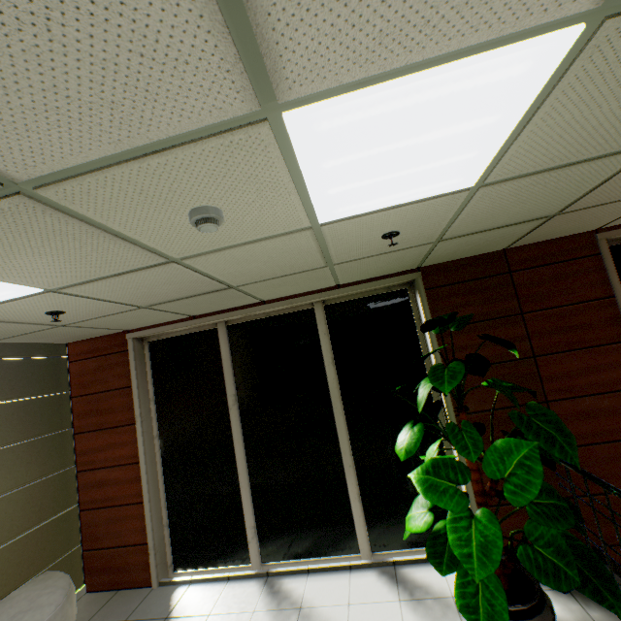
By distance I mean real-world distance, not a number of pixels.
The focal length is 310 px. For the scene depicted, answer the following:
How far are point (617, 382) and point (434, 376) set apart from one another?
2547mm

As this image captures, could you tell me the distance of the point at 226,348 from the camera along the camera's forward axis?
4.24m

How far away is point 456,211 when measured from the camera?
2236mm

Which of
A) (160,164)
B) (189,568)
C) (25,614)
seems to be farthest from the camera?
(189,568)

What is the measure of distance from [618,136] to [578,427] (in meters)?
3.11

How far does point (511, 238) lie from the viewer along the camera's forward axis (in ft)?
10.6

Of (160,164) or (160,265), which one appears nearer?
(160,164)

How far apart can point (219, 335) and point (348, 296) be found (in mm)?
1842

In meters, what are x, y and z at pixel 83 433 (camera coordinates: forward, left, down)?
(4.31, 3.15, 1.70)

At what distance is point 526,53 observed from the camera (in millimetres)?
986

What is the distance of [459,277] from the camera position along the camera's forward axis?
375 cm

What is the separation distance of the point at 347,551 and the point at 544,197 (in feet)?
13.9

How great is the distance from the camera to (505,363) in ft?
11.7

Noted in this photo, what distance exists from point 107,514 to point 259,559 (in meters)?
2.12

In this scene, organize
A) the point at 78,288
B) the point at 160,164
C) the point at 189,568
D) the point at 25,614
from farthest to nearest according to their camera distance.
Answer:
the point at 189,568 > the point at 25,614 > the point at 78,288 > the point at 160,164

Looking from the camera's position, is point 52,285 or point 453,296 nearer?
point 52,285

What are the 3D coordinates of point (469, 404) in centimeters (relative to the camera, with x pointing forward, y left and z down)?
(358, -183, 108)

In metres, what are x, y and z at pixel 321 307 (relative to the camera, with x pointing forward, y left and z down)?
(4.09, -0.15, -0.04)

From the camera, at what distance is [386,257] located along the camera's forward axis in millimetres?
3086

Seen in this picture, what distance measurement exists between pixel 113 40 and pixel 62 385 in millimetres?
4951

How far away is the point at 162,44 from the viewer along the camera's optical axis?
761 millimetres

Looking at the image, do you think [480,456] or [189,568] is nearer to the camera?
[480,456]

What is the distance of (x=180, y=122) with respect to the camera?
3.29ft
